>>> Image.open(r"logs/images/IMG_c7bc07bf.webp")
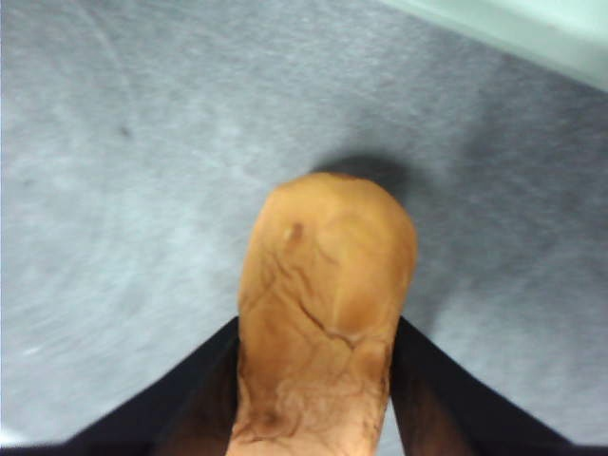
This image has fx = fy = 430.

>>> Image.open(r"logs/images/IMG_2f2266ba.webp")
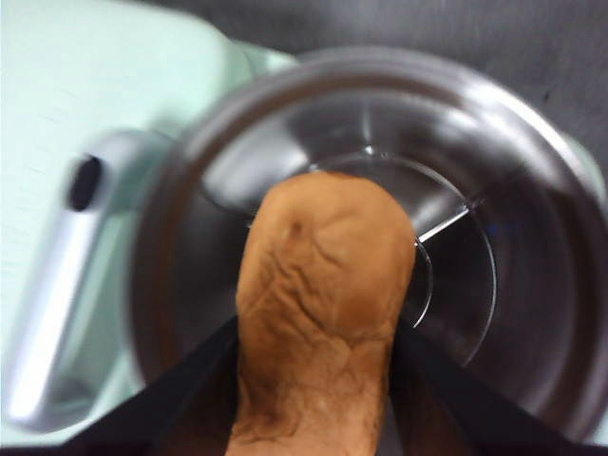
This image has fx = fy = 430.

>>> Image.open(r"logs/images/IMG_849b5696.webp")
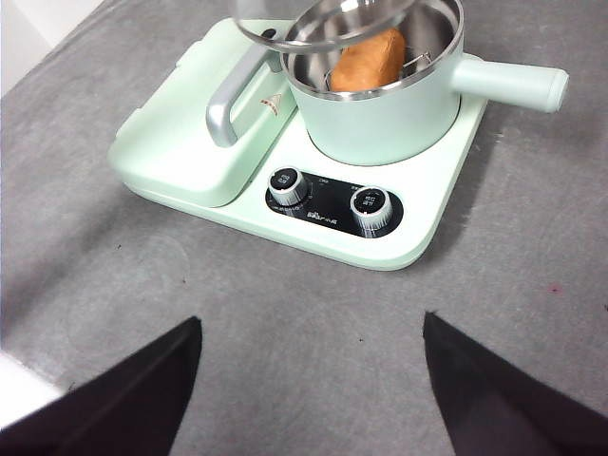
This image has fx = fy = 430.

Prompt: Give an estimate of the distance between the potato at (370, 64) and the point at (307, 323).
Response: 9.1 inches

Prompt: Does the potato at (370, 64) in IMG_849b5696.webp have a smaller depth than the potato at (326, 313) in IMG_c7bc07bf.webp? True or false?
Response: false

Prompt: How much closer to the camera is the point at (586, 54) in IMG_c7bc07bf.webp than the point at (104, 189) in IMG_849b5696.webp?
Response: 17.5 inches

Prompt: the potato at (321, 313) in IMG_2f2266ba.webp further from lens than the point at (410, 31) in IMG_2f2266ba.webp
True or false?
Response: false

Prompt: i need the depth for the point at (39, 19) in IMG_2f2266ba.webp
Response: 8.9 inches

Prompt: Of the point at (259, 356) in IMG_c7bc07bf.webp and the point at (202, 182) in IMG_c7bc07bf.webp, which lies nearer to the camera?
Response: the point at (259, 356) in IMG_c7bc07bf.webp

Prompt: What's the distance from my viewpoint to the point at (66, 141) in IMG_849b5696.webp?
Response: 25.9 inches

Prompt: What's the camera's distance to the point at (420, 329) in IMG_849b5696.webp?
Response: 14.2 inches

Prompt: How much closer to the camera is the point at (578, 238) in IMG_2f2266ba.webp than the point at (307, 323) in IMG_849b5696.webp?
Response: 10.6 inches

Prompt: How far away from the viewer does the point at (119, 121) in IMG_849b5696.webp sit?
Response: 25.5 inches

